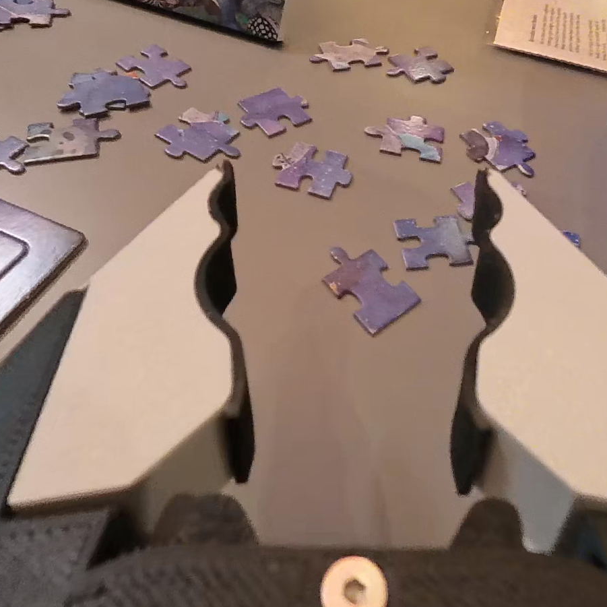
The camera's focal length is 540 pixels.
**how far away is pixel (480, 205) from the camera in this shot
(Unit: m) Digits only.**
0.121

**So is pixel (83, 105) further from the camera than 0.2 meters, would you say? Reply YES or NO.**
YES

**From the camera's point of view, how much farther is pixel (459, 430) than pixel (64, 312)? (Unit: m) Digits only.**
0.055

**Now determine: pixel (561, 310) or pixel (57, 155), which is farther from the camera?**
pixel (57, 155)

